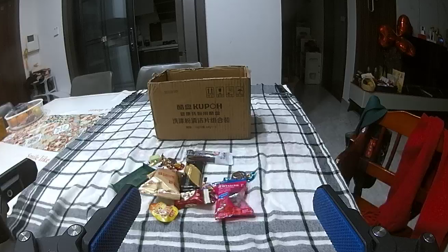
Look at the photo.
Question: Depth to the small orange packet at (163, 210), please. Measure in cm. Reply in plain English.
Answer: The small orange packet at (163, 210) has a depth from the camera of 28.5 cm.

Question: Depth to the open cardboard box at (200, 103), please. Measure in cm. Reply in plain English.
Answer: The open cardboard box at (200, 103) has a depth from the camera of 46.2 cm.

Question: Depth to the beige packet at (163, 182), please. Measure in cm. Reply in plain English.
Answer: The beige packet at (163, 182) has a depth from the camera of 31.5 cm.

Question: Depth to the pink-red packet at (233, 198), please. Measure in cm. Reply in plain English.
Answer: The pink-red packet at (233, 198) has a depth from the camera of 30.5 cm.

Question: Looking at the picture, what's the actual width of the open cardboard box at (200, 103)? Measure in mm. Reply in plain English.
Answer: The open cardboard box at (200, 103) is approximately 230 mm in width.

